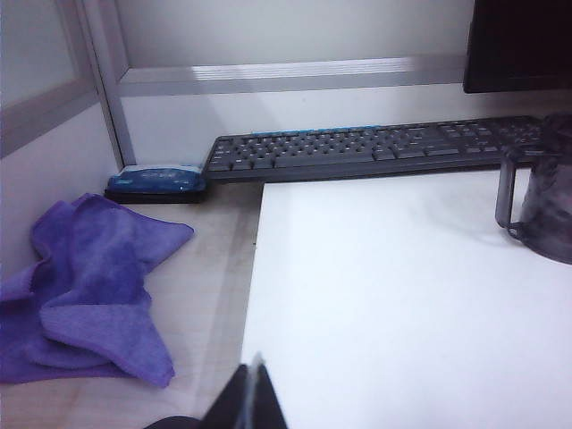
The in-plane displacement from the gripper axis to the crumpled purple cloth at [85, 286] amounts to 0.167m to the left and 0.138m down.
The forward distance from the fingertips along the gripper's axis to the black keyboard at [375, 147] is 0.397m.
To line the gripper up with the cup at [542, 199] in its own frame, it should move 0.196m to the right and 0.060m down.
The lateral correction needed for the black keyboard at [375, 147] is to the right.
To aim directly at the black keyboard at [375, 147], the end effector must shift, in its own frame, down.
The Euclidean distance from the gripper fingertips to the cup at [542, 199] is 0.296m.
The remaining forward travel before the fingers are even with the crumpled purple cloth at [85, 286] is 0.204m.
